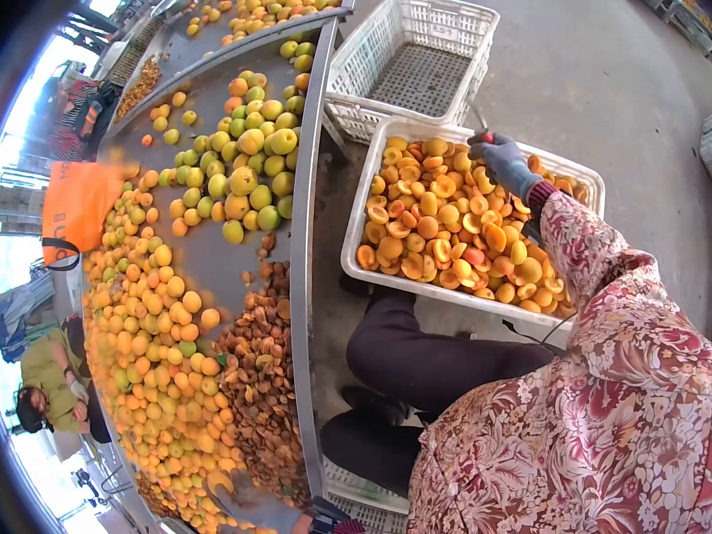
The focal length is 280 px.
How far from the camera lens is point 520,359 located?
314 mm

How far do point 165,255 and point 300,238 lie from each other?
0.359 metres

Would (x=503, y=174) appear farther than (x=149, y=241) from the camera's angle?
No

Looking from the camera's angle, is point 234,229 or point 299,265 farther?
point 234,229

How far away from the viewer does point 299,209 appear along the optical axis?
1.217 feet

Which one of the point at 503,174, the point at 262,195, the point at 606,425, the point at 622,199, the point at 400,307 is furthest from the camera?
the point at 622,199

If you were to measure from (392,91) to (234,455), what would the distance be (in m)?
1.097

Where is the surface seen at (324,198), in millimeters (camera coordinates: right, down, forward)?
(-100, -210, 822)

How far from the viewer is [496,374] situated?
1.053 ft

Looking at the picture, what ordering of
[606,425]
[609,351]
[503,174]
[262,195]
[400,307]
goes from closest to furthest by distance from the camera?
[606,425] → [609,351] → [503,174] → [262,195] → [400,307]

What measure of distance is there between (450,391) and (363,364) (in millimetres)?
133

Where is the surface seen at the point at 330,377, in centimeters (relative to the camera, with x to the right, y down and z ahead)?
(-8.6, 33.9, 80.4)

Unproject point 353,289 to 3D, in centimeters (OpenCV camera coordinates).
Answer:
(-0.7, 6.1, 75.9)

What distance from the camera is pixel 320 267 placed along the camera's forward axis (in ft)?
2.656

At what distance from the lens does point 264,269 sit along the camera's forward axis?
0.424 metres

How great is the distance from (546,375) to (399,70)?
0.982 m

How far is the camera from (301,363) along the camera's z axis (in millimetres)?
364

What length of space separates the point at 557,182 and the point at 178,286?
2.670 feet

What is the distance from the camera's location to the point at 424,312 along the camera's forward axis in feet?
2.499

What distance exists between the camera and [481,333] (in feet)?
2.247

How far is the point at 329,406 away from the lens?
813 millimetres

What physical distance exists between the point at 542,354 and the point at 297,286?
0.363 metres

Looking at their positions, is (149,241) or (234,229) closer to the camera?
(234,229)
